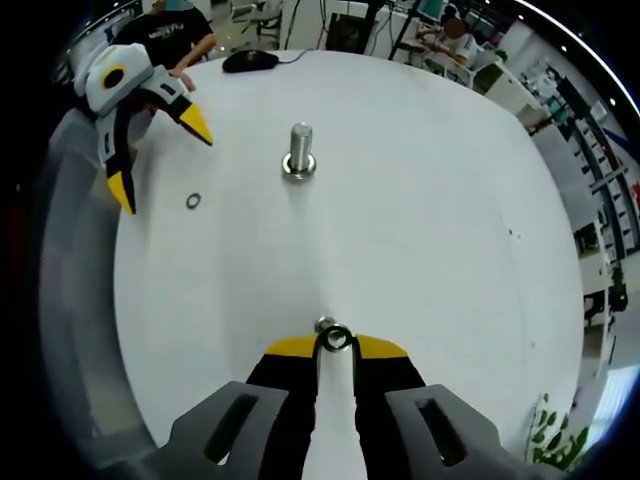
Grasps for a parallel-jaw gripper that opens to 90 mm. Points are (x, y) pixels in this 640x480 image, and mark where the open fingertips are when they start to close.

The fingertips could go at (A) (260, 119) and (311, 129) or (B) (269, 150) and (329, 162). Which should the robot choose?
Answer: B

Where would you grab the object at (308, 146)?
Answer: [[271, 162], [327, 144]]

